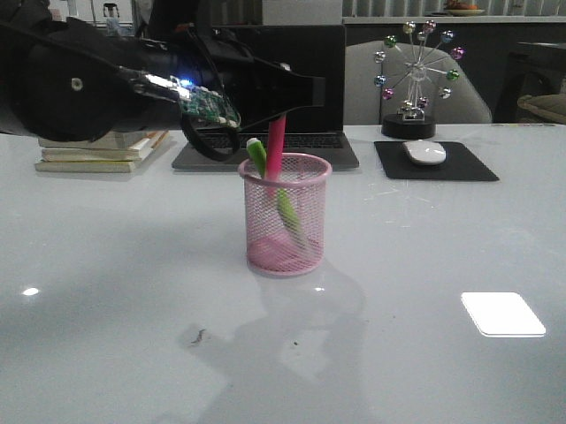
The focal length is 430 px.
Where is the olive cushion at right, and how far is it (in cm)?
(552, 106), 155.7 cm
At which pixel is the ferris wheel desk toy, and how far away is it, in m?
(410, 121), 0.878 m
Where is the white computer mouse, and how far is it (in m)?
(424, 152), 0.705 m
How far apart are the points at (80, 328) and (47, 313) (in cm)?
4.0
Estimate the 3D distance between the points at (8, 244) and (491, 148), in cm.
78.9
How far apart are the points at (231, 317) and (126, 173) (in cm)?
40.9
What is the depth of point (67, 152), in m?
0.696
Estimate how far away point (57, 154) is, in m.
0.697
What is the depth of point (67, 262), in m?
0.453
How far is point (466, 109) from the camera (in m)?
1.022
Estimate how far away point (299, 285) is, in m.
0.413
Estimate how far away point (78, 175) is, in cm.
69.8
